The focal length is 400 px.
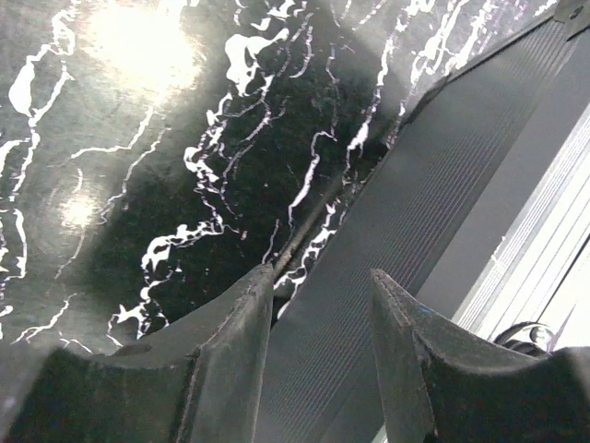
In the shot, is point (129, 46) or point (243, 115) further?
point (243, 115)

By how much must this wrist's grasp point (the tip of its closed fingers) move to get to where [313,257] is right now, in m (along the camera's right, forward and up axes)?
(0.009, 0.222, -0.014)

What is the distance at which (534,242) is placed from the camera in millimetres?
139

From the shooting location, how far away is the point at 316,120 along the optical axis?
0.327m

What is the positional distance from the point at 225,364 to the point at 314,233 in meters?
0.285

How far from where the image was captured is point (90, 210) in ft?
0.869

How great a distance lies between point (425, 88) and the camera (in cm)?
37.5

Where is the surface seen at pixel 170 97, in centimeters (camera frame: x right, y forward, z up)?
(-8.0, 26.6, 8.1)

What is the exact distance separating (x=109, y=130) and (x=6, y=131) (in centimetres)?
5.1

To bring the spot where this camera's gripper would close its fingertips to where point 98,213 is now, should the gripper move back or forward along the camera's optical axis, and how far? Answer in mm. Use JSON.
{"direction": "forward", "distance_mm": 118}

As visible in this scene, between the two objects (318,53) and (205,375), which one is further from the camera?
(318,53)

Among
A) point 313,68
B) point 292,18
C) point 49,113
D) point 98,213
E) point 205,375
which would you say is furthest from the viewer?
point 313,68

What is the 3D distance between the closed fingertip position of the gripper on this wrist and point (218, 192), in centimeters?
17.4

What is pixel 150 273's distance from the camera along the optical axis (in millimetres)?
298

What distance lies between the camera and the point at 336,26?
30.7cm

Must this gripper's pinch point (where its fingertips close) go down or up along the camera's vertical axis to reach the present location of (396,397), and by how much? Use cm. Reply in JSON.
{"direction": "down", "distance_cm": 2.1}

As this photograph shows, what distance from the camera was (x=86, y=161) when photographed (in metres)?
0.254

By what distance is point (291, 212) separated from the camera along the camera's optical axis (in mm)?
344

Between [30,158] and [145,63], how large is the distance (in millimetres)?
86

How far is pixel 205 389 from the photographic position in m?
0.069

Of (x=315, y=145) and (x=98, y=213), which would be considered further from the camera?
(x=315, y=145)

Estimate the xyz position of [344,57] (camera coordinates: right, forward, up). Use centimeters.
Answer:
(4.0, 32.0, 13.2)

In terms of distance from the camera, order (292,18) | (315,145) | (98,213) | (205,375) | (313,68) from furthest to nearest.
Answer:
1. (315,145)
2. (313,68)
3. (292,18)
4. (98,213)
5. (205,375)

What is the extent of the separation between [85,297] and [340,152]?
0.226 meters

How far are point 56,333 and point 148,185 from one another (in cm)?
11.8

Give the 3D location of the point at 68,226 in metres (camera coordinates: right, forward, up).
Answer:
(-0.142, 0.261, -0.003)

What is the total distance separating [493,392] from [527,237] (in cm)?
11.3
